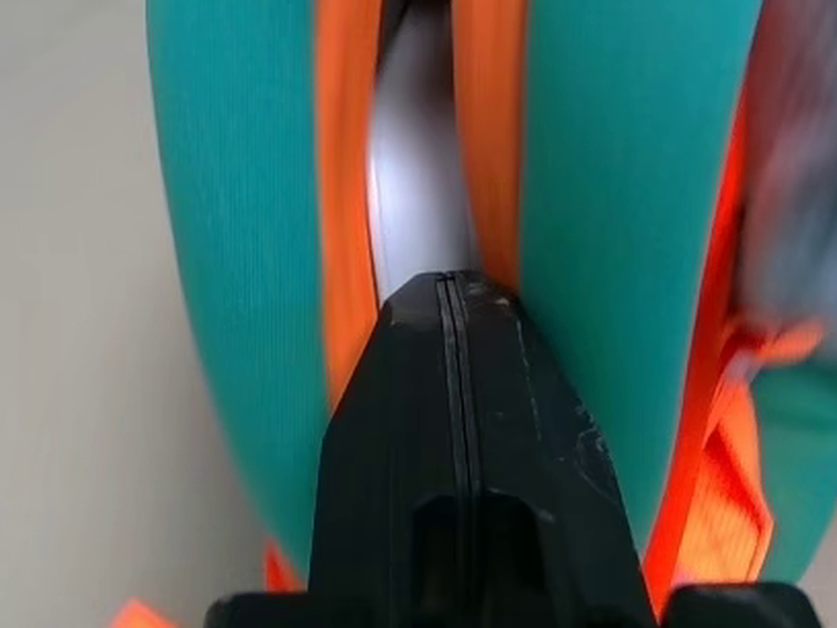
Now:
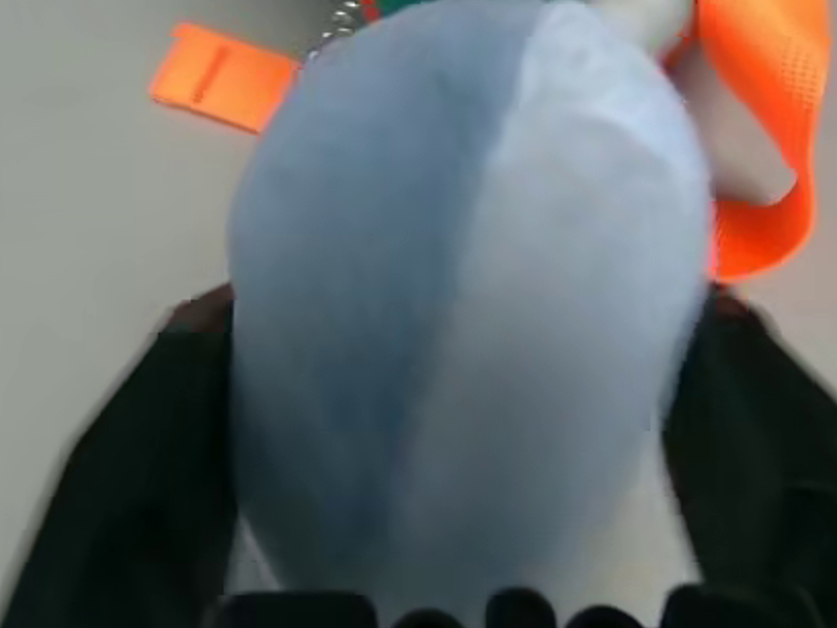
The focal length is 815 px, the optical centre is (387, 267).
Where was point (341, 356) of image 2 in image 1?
out of view
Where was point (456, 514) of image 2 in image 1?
out of view
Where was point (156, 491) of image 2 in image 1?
on the gripper
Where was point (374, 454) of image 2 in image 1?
out of view
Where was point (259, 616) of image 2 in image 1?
on the gripper
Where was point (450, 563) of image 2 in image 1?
out of view
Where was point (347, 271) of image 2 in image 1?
out of view
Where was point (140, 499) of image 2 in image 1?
on the gripper
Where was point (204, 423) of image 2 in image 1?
on the gripper
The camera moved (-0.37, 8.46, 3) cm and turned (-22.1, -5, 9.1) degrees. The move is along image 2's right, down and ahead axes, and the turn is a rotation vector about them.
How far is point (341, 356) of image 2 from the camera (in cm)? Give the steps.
In image 1: out of view, so can't triangulate
Estimated depth ≈ 9.3 cm
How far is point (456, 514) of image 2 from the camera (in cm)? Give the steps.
In image 1: out of view, so can't triangulate
Estimated depth ≈ 9.2 cm
